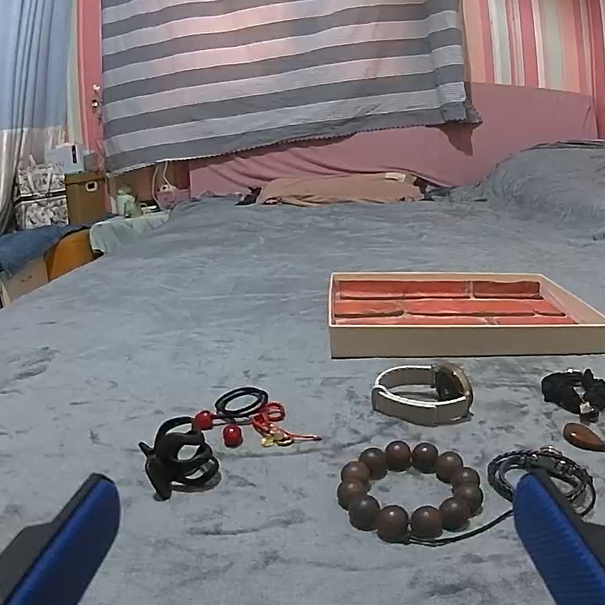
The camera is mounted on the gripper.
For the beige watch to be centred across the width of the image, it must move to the left.
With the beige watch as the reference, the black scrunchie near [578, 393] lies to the right in the picture.
